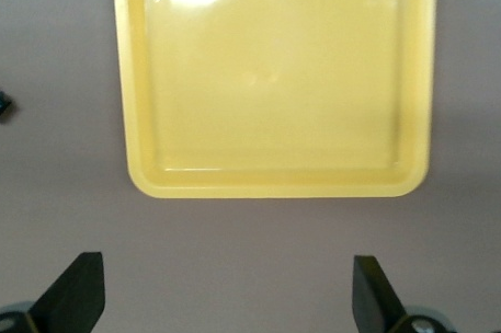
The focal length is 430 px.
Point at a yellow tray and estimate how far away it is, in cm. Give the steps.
Position in the image: (277, 67)
Edges: (120, 74), (430, 72)
Span in the image = √((430 - 120)² + (74 - 72)²) = 310 px
Actual span ≈ 33.6 cm
Depth = focal length × actual span / span in the image = 430 × 33.6 / 310 = 46.6 cm
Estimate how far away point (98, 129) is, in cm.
50.4
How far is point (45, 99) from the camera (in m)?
0.501
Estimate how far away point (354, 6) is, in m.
0.463
